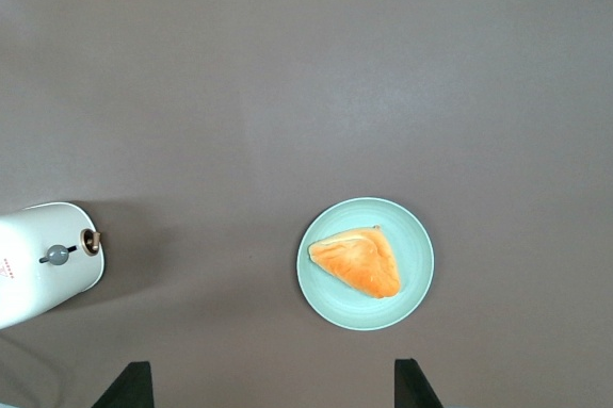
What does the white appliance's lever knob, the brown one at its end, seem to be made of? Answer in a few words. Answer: Probably wood
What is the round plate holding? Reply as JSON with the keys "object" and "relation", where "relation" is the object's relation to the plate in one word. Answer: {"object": "triangular pastry", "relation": "on"}
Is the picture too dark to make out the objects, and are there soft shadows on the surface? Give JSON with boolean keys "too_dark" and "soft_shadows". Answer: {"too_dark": false, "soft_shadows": true}
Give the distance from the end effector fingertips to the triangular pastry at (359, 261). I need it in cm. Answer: 42.6
